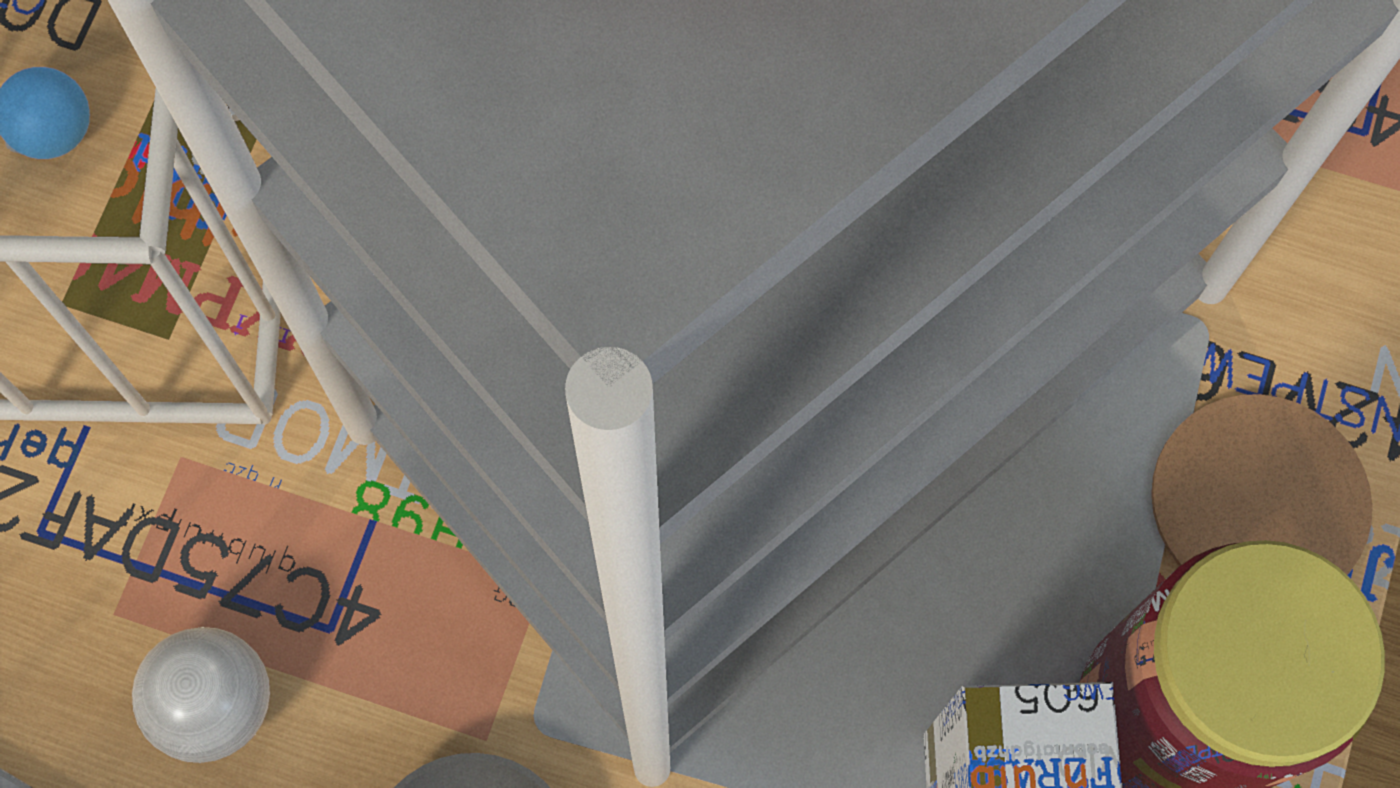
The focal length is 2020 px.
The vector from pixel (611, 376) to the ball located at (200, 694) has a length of 0.518 m.
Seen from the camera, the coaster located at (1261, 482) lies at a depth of 0.912 m.
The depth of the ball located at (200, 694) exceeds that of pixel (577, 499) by 0.333 m.
